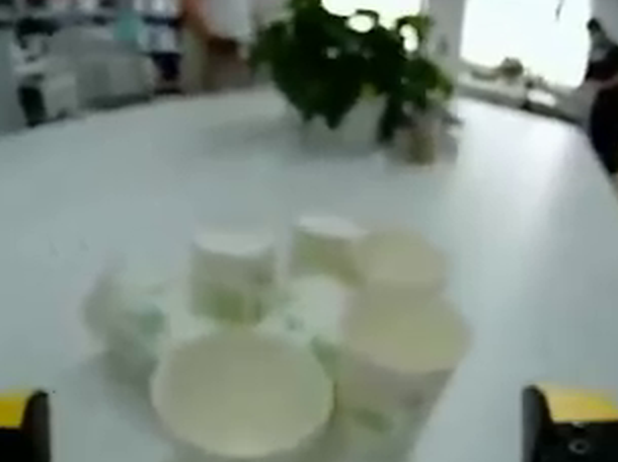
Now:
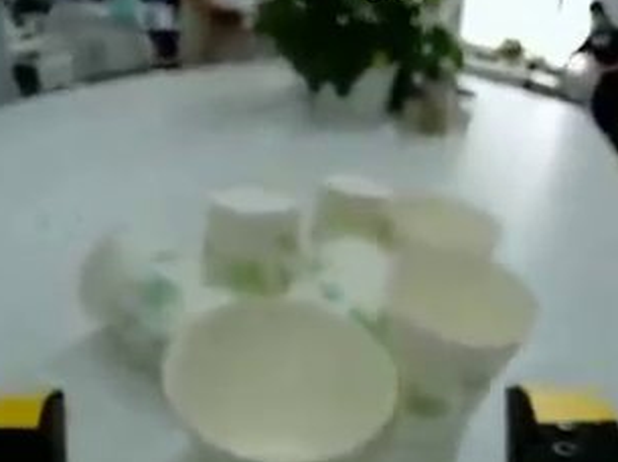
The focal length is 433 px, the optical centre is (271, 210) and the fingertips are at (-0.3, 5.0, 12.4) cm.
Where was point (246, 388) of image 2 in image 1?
[216, 401]
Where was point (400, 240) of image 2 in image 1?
[361, 277]
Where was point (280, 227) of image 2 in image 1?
[255, 266]
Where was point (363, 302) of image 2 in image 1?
[321, 334]
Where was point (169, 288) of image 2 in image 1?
[160, 318]
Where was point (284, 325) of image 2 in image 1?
[248, 355]
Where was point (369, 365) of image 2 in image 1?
[313, 388]
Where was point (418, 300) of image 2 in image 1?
[365, 333]
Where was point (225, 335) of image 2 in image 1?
[203, 361]
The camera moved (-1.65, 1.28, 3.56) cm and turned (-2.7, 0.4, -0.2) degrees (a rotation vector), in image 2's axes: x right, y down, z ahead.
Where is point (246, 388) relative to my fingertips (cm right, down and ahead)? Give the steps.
In image 1: (216, 401)
Lens distortion: too large to triangulate
Depth ≈ 13.1 cm
Right of the camera ≈ -0.8 cm
Down from the camera ≈ 5.8 cm
Offset = (right, down, depth) − fingertips = (-0.8, 5.8, 13.1) − (-0.3, 5.0, 12.4) = (-0.5, 0.8, 0.7) cm
Between the fingers? maybe
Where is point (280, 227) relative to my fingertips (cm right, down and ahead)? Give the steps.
In image 1: (255, 266)
Lens distortion: small
With the camera's turn undone = (255, 266) rotated by (2.7, -0.4, 0.2) degrees = (252, 245)
Disparity in x = 252 − 280 = -28 px
Pixels from centre = 252 − 271 = -19 px
Depth = (focal length × move right − pixels from centre × move ahead) ÷ disparity = (433 × (-1.65) − (-19) × 3.56) ÷ (-28) = (-714.45 − (-67.64)) ÷ (-28) = -646.81 ÷ (-28) = 23.1 cm
Right of the camera = (x − centre x) × depth ÷ focal length = (280 − 271) × 23.1 ÷ 433 = 0.5 cm
Down from the camera = (y − centre y) × depth ÷ focal length = (227 − 210) × 23.1 ÷ 433 = 0.9 cm
Offset = (right, down, depth) − fingertips = (0.5, 0.9, 23.1) − (-0.3, 5.0, 12.4) = (0.8, -4.1, 10.7) cm
Between the fingers? no
